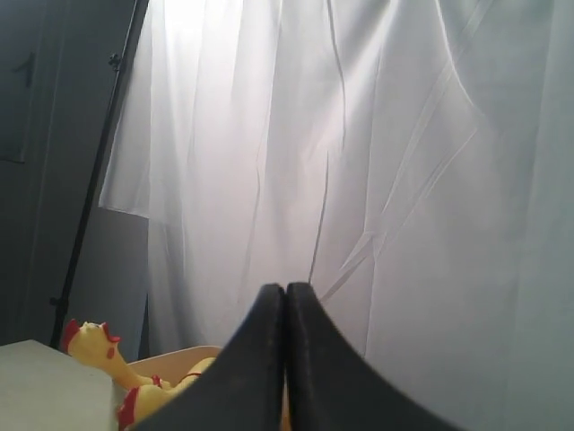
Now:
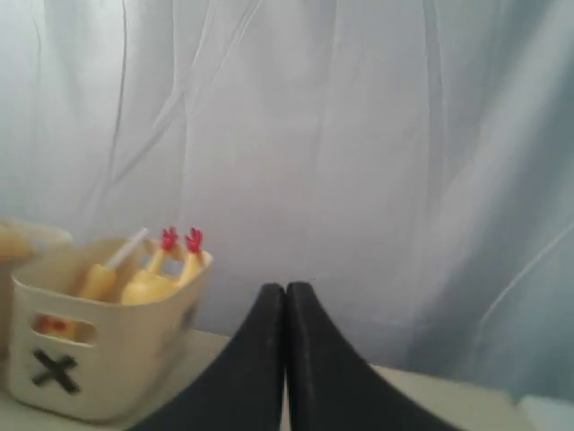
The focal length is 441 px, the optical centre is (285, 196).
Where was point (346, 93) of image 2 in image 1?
[546, 246]
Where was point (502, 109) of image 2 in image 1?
out of view
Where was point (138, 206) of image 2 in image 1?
hidden
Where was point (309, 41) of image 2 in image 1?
[502, 194]
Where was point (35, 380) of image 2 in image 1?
out of view
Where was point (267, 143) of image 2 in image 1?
[455, 290]
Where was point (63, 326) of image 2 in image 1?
out of view
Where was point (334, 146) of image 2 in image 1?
[533, 301]
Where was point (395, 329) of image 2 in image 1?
out of view
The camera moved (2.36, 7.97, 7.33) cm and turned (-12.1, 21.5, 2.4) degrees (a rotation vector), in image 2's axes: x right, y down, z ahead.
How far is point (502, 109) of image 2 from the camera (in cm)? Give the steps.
Match in image 1: out of view, so can't triangulate
Estimated depth ≈ 74.1 cm
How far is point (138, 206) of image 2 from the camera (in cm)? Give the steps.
Match in image 1: hidden, so can't triangulate
Estimated depth ≈ 85.1 cm
